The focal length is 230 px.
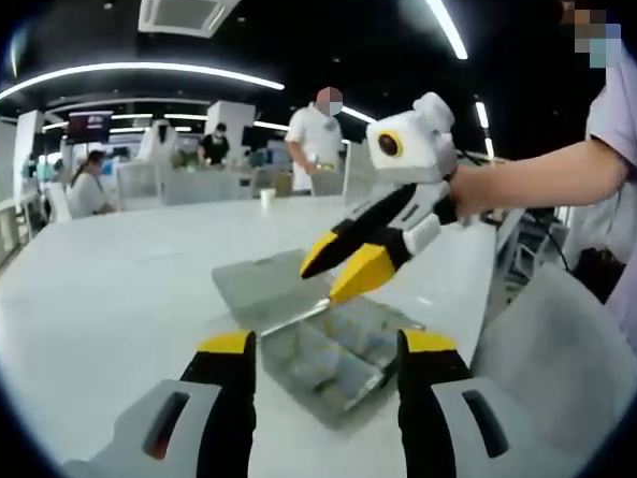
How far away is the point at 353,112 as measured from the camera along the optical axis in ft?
14.146

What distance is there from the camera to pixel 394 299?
39.7 cm

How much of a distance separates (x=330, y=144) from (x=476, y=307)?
1557mm

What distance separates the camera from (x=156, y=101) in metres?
3.704

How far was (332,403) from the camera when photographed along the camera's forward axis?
0.188m

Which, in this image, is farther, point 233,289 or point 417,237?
point 233,289

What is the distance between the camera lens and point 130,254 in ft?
1.380

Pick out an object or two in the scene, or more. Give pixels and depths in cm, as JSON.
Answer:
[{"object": "box", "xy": [334, 355], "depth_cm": 20.7}]

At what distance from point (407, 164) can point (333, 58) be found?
12.643ft

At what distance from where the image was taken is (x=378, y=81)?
332.2 centimetres

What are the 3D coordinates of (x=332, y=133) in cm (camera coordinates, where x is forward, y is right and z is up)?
(163.4, 10.6, 81.1)

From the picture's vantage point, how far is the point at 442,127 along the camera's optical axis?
0.163 meters

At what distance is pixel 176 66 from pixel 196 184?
2945mm

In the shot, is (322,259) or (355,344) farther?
(355,344)

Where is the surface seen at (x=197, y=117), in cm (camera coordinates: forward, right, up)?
(460.0, -308.6, 304.2)

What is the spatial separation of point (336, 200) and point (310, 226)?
0.730 meters

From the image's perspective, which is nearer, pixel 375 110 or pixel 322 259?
pixel 322 259

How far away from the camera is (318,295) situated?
31.1cm
